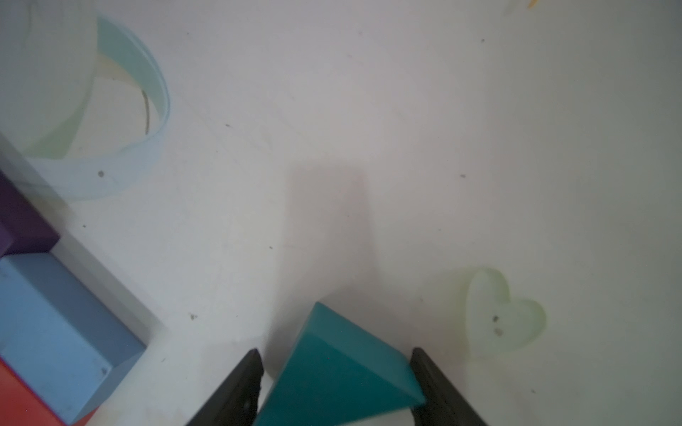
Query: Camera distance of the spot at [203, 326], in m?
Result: Around 0.104 metres.
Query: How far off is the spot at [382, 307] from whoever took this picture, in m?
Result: 0.100 metres or so.
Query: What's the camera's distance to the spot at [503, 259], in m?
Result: 0.099 metres, roughly.
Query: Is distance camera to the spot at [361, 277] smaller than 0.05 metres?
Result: no
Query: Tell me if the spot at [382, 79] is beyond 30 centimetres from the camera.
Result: no
